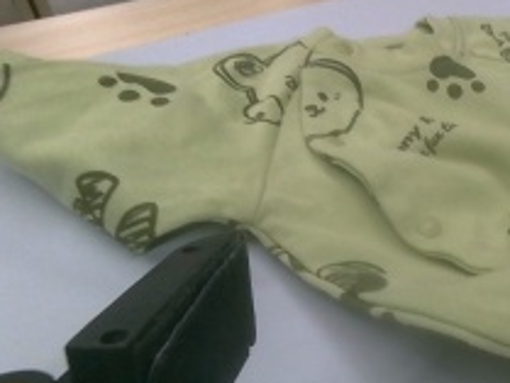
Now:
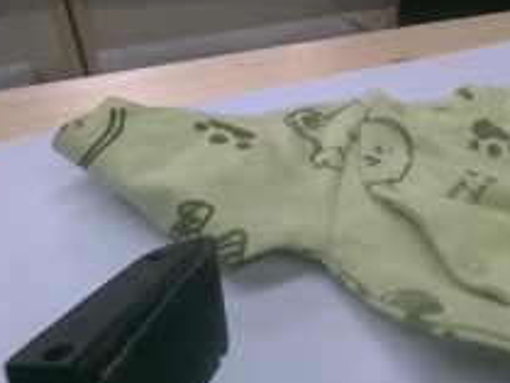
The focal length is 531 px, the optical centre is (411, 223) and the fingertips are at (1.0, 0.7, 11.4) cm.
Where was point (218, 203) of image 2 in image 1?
[124, 173]
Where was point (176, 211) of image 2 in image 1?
[75, 184]
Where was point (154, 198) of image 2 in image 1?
[48, 171]
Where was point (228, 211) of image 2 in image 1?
[136, 181]
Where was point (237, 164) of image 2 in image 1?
[151, 124]
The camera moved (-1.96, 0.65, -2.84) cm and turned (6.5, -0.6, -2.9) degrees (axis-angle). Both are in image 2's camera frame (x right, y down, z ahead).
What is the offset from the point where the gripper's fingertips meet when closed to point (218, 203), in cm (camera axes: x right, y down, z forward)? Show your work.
In image 1: (124, 173)
Lens distortion: small
Without the rotation = (124, 173) rotated by (-6.5, 0.6, 2.9) degrees = (134, 219)
Shift in x = 134 - 218 = -84 px
Pixels from centre = 134 - 411 = -277 px
Depth = (focal length * move right - pixels from centre * move ahead) / shift = (531 * (-1.96) - (-277) * (-2.84)) / (-84) = (-1040.76 - 786.68) / (-84) = -1827.44 / (-84) = 21.8 cm
Right of the camera = (x - centre x) * depth / focal length = (218 - 411) * 21.8 / 531 = -7.9 cm
Down from the camera = (y - centre y) * depth / focal length = (203 - 223) * 21.8 / 531 = -0.8 cm
Offset = (right, down, depth) - fingertips = (-7.9, -0.8, 21.8) - (1.0, 0.7, 11.4) = (-8.9, -1.5, 10.4) cm
Between the fingers? no
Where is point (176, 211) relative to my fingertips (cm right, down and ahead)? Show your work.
In image 1: (75, 184)
Lens distortion: small
Without the rotation = (75, 184) rotated by (-6.5, 0.6, 2.9) degrees = (85, 228)
Shift in x = 85 - 176 = -91 px
Pixels from centre = 85 - 411 = -326 px
Depth = (focal length * move right - pixels from centre * move ahead) / shift = (531 * (-1.96) - (-326) * (-2.84)) / (-91) = (-1040.76 - 925.84) / (-91) = -1966.6 / (-91) = 21.6 cm
Right of the camera = (x - centre x) * depth / focal length = (176 - 411) * 21.6 / 531 = -9.6 cm
Down from the camera = (y - centre y) * depth / focal length = (211 - 223) * 21.6 / 531 = -0.5 cm
Offset = (right, down, depth) - fingertips = (-9.6, -0.5, 21.6) - (1.0, 0.7, 11.4) = (-10.6, -1.2, 10.2) cm
Between the fingers? no
